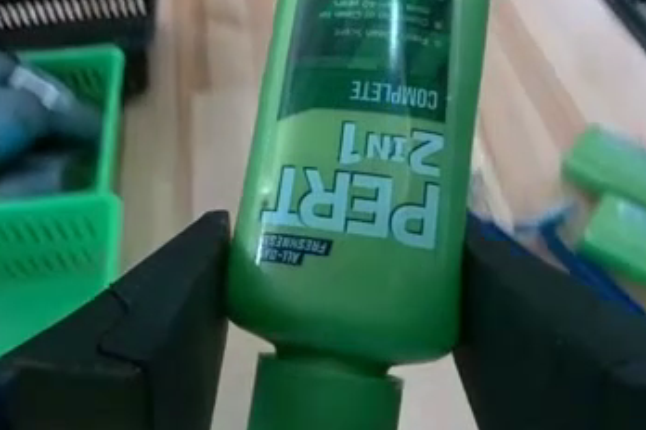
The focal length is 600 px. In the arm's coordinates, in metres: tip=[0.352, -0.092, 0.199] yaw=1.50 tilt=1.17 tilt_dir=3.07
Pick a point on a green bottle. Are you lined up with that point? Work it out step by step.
Green bottle: pixel (366, 113)
Spot straight below the gripper: (333, 241)
Offset right in the picture ≈ 0.004 m
Offset up in the picture ≈ 0.002 m
Picture right, in the arm's axes = (cos(yaw), sin(yaw)) = (cos(1.50), sin(1.50)) = (0.071, 0.997)
Picture up, in the arm's axes = (-sin(yaw), cos(yaw)) = (-0.997, 0.071)
Move = offset right × picture right + offset up × picture up = 0.004 × (0.071, 0.997) + 0.002 × (-0.997, 0.071) = (-0.002, 0.004) m
Goal = tip + move = (0.352, -0.092) + (-0.002, 0.004) = (0.350, -0.088) m
Length of the move = √((-0.002)² + 0.004²) = 0.004 m
Lined up (within 0.02 m)? 0.004 < 0.02, so yes
